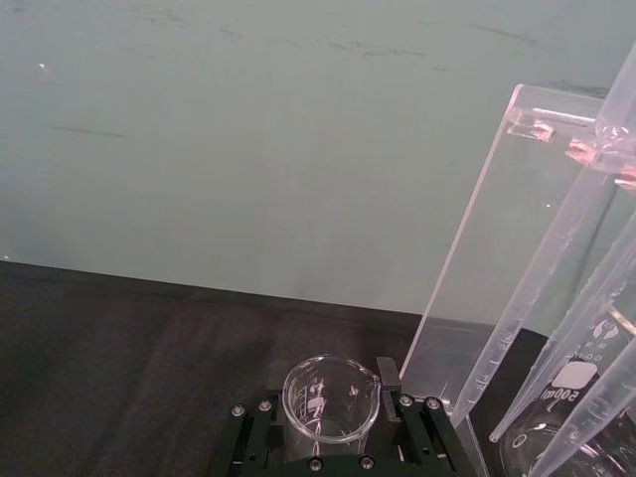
[request] Which has more distance from the camera: the point at x=130, y=141 or the point at x=129, y=263?
[reply] The point at x=129, y=263
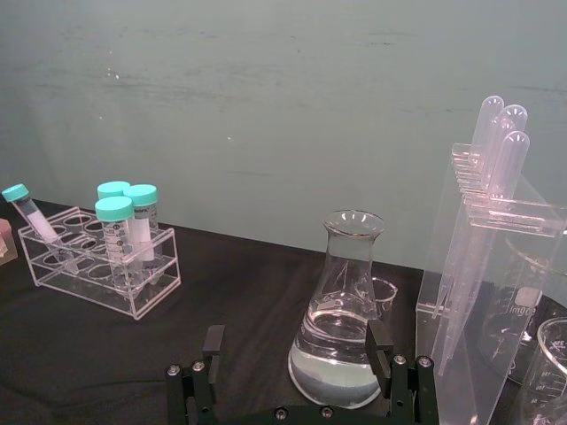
[request] Which has more distance from the camera: the point at x=90, y=127 or the point at x=325, y=189?
[reply] The point at x=90, y=127
